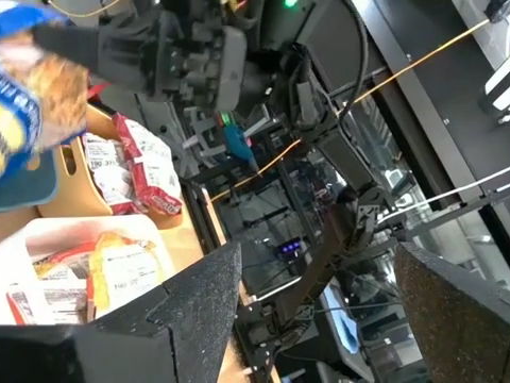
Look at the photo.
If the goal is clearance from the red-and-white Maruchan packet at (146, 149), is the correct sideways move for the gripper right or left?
right
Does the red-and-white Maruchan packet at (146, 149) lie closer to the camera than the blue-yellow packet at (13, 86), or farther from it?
farther
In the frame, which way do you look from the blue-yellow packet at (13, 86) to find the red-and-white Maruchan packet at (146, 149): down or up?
down
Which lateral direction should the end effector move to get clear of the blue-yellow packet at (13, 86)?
right
